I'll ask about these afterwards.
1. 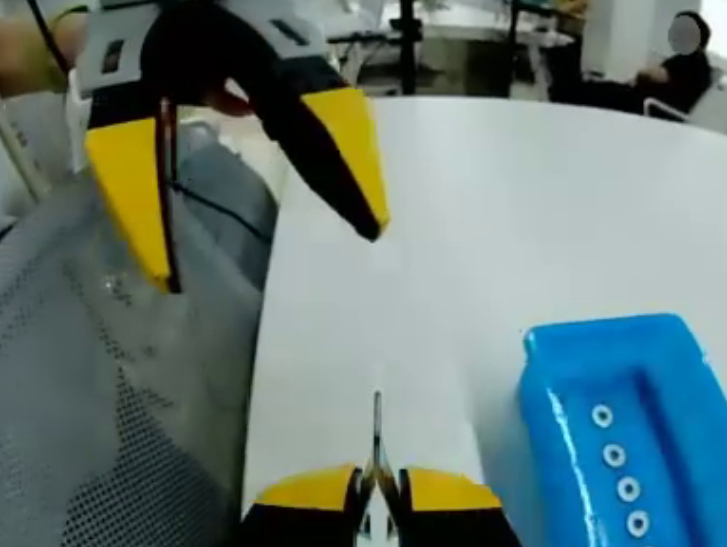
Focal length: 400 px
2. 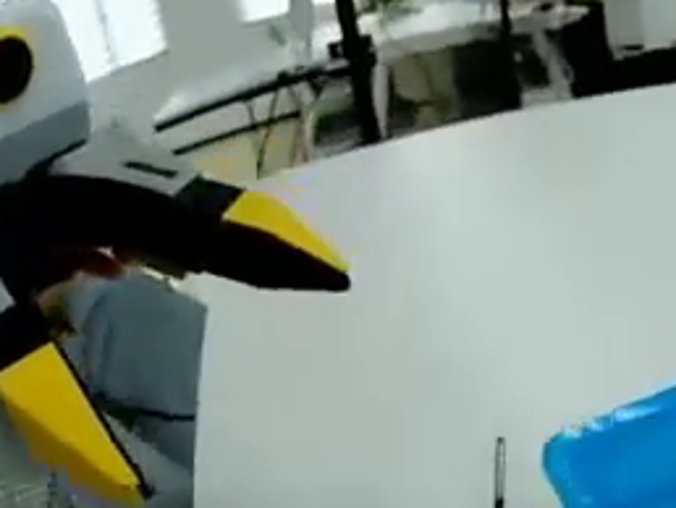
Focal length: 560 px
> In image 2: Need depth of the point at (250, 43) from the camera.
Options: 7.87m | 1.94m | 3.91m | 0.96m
3.91m
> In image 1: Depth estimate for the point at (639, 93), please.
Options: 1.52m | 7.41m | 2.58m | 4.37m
1.52m
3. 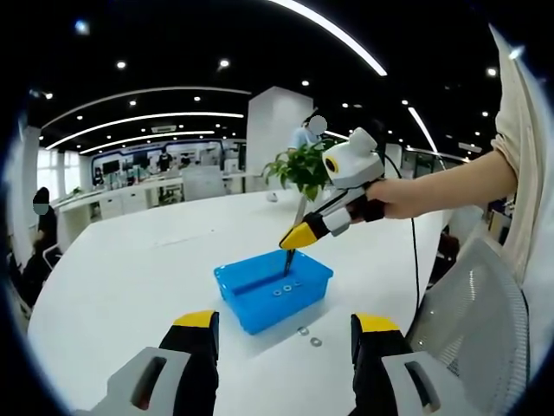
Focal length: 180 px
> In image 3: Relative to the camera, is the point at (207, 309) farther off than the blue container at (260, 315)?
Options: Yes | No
Yes
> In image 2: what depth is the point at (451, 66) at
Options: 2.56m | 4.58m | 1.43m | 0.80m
2.56m
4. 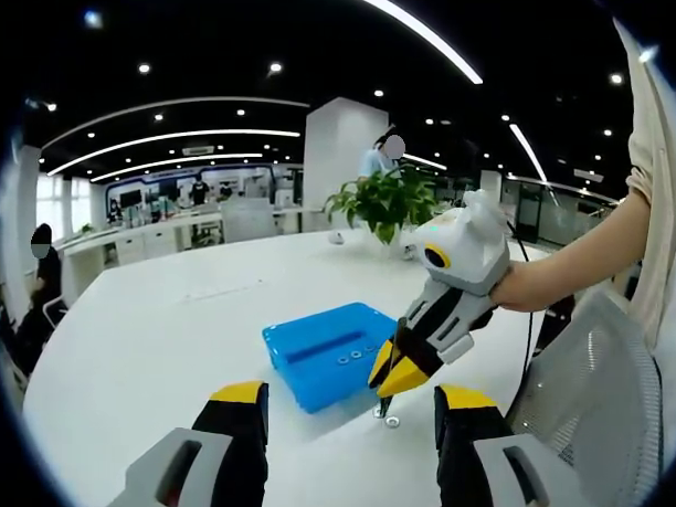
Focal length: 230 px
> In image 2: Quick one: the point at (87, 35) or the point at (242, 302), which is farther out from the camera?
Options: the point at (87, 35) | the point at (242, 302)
the point at (87, 35)
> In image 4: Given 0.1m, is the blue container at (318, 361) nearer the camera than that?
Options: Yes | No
No
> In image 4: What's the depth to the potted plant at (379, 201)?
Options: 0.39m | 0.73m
0.73m
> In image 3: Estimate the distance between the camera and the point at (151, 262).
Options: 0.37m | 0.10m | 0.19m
0.37m
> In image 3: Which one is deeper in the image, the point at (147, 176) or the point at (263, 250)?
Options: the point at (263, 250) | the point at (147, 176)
the point at (147, 176)
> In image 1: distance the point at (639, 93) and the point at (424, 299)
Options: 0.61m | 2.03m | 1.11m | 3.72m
2.03m
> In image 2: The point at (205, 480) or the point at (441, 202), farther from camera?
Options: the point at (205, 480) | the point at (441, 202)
the point at (441, 202)
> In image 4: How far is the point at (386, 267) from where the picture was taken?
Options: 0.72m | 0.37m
0.72m
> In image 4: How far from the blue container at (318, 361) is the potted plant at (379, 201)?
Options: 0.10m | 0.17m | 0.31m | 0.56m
0.56m
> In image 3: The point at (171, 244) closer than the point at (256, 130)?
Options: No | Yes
Yes
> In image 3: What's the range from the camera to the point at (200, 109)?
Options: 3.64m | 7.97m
3.64m
